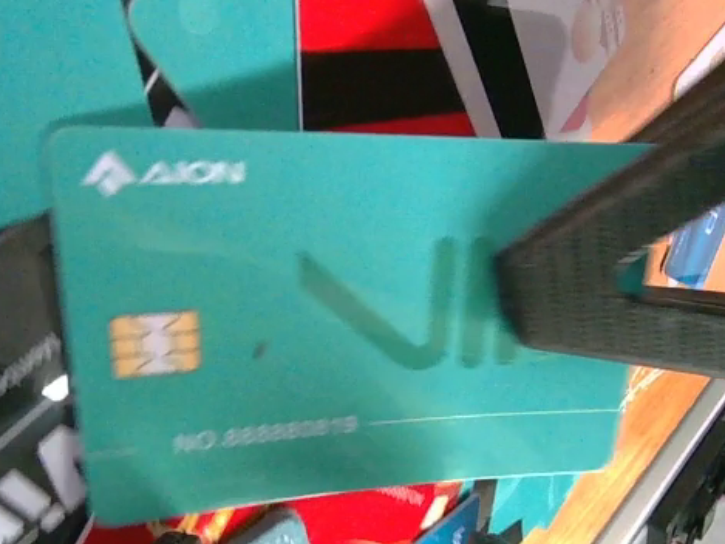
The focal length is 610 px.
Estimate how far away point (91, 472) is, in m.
0.080
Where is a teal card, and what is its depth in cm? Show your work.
Position in the image: (286, 333)
Opposite edges: (345, 135), (345, 489)
Apparent span = 489 − 135 = 354 px
Real span ≈ 5.0 cm
Distance from the camera = focal length × real span ÷ apparent span = 610 × 5.0 ÷ 354 = 8.6 cm
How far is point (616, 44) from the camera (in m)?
0.138
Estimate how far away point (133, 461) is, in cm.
8.1
